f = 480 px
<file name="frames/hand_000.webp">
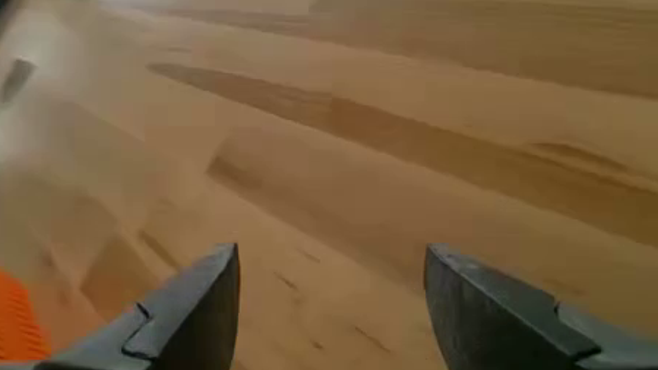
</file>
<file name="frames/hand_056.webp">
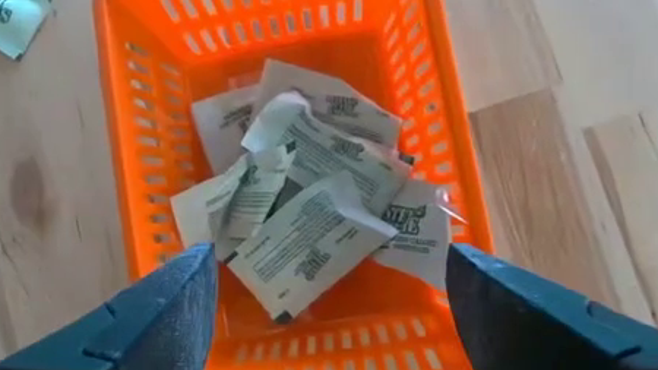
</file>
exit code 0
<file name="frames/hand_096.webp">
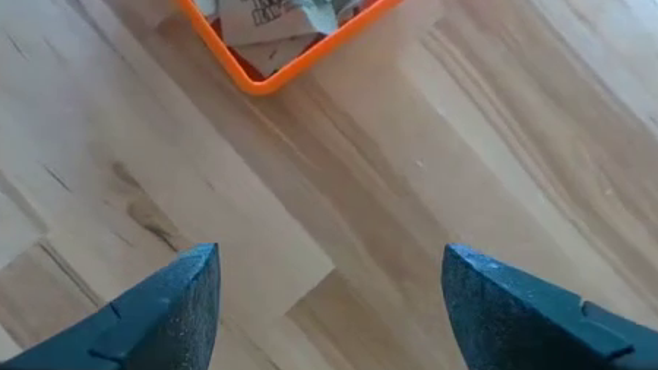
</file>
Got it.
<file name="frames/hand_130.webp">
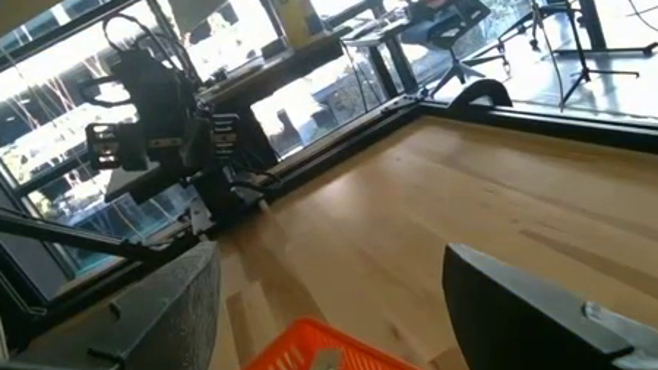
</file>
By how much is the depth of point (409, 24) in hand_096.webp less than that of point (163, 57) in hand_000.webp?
73 mm.
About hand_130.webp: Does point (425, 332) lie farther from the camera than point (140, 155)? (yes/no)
No.
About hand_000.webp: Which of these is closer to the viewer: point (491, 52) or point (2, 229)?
Point (491, 52).
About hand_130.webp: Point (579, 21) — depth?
Around 2709 mm.
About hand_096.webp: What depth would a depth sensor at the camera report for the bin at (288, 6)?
Around 196 mm.
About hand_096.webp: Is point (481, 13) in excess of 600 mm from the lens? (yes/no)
No.
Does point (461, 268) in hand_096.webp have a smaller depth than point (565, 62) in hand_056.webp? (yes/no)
Yes.
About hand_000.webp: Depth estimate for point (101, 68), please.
Around 356 mm.
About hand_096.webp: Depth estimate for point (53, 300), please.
Around 208 mm.
